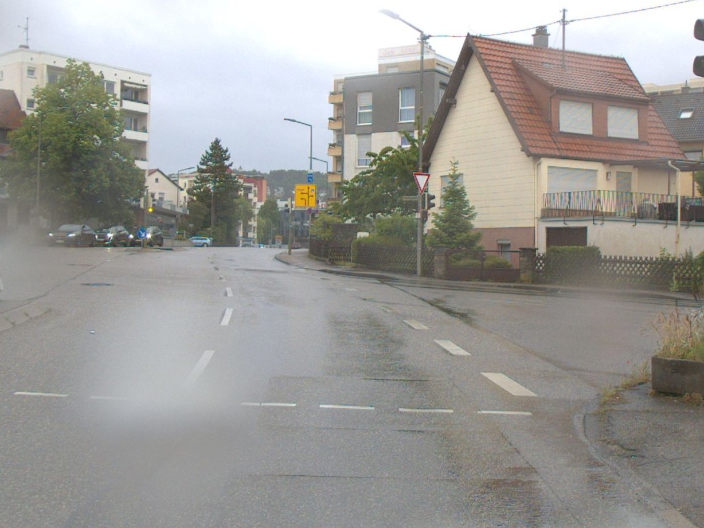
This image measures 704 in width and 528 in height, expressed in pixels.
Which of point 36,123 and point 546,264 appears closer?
point 546,264

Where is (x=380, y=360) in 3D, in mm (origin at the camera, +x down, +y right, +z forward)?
(1122, 347, 11380)

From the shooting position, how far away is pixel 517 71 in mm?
36374

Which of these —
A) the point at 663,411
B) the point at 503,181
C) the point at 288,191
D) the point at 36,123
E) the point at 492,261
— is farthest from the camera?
the point at 36,123

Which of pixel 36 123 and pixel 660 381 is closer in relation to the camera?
pixel 660 381

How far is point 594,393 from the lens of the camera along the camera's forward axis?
928 cm

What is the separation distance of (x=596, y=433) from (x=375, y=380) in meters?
3.09

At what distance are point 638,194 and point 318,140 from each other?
3082 centimetres

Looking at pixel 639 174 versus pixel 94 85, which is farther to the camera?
pixel 94 85

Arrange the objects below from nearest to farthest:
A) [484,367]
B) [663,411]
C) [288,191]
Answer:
[663,411], [484,367], [288,191]

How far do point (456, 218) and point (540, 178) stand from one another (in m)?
3.53

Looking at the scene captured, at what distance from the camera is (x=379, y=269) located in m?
35.1

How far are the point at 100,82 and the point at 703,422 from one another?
73287 millimetres

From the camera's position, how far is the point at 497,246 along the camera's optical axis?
35.8 meters

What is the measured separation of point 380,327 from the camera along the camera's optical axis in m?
15.2

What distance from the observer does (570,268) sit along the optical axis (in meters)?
29.9

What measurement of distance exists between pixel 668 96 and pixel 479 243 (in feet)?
96.7

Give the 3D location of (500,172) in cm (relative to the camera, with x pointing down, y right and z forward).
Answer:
(-336, 575, 3564)

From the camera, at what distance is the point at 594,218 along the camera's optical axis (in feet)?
102

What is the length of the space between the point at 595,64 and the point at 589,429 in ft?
113

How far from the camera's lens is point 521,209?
34485mm

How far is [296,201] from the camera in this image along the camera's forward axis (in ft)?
208

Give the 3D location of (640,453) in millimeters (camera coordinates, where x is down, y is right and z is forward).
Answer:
(1286, 2053, 6572)
